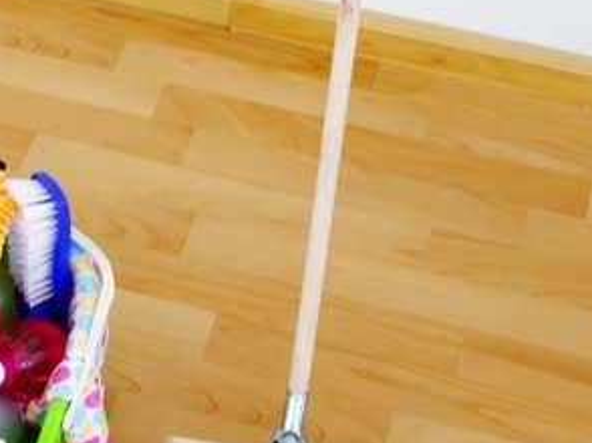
What is the depth value of the blue scrub brush?
A. 6.5 ft
B. 0.7 ft
C. 1.5 ft
D. 3.1 ft
Answer: A
How far into the scene is the surface at (558,244), counting from the camera?
A. 3.8 ft
B. 5.5 ft
C. 11.3 ft
D. 7.9 ft
Answer: D
Please report the distance between the lens and the surface at (297,137).
A. 3.8 ft
B. 38.1 ft
C. 17.7 ft
D. 8.2 ft
Answer: D
From the camera, how far is the surface at (158,282)?
A. 7.8 ft
B. 13.9 ft
Answer: A
At what distance from the camera does the surface at (129,166) appear?
A. 13.5 ft
B. 8.1 ft
C. 4.9 ft
D. 3.0 ft
Answer: B
Checking: how far is the surface at (558,244) from the blue scrub brush at (41,248)?
A. 2.4 ft
B. 12.9 ft
C. 7.3 ft
D. 4.2 ft
Answer: A
If you stretched a string from the surface at (297,137) straight to the surface at (129,166), how long would it be?
A. 1.7 ft
B. 2.8 ft
C. 0.7 ft
D. 1.1 ft
Answer: C
